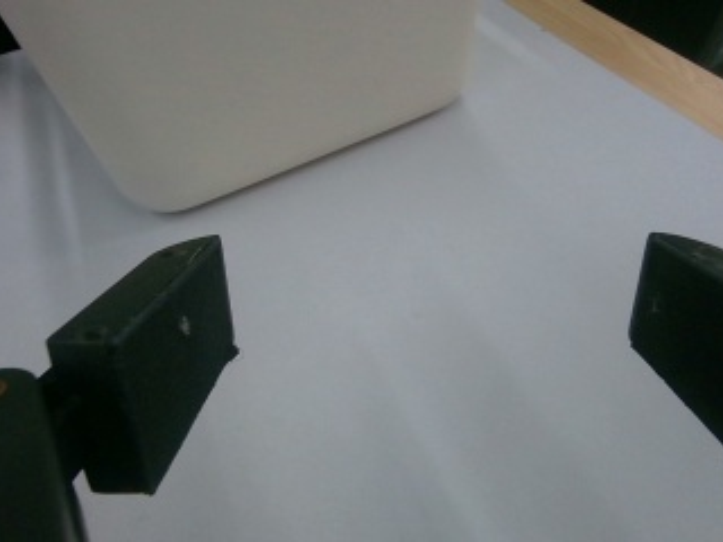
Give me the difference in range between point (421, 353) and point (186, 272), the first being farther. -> About 0.150 m
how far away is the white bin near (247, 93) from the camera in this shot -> About 0.261 m
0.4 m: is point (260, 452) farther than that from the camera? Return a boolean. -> False
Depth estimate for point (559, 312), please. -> About 0.244 m
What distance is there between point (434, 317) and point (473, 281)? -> About 0.031 m
